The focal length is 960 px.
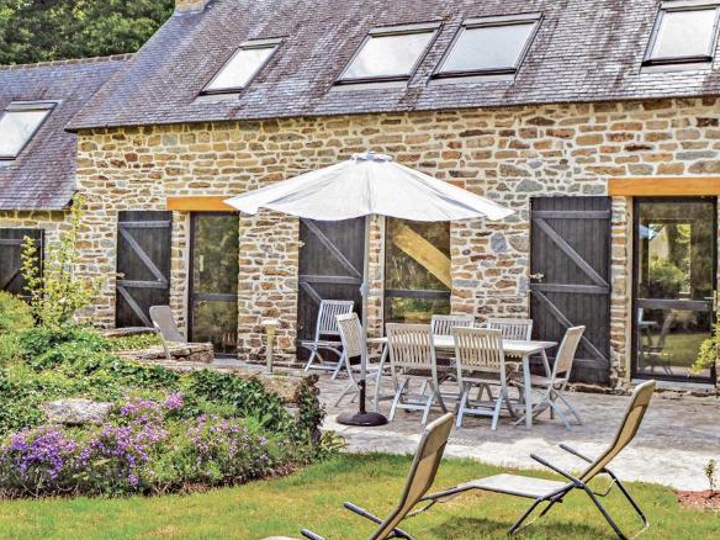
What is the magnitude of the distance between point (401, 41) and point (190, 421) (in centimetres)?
785

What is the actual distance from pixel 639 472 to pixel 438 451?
326 centimetres

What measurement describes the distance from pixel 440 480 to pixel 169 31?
1146cm

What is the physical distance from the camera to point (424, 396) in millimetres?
10089

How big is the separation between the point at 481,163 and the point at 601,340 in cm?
256

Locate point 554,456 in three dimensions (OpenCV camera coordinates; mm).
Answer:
(1543, 1486, 7866)

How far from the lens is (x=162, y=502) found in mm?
6237

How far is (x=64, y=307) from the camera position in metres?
11.4

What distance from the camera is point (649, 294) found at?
11425 millimetres

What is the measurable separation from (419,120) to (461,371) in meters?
4.34

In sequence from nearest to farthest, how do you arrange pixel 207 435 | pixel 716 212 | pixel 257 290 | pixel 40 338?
pixel 207 435, pixel 40 338, pixel 716 212, pixel 257 290

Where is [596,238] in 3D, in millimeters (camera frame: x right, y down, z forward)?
(2754, -373, 11433)

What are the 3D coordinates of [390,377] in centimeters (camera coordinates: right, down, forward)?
(37, 135, 1222)

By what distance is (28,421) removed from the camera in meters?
6.96

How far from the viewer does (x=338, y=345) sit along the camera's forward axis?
12835 mm

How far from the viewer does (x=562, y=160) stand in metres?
11.6

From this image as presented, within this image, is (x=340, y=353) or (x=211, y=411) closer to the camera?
(x=211, y=411)

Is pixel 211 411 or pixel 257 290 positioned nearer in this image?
pixel 211 411

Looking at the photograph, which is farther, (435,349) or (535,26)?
(535,26)

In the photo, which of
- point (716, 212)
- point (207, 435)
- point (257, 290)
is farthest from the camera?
point (257, 290)

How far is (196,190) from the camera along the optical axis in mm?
13684

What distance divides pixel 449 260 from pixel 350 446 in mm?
4825

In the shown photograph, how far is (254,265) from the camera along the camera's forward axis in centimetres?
1346
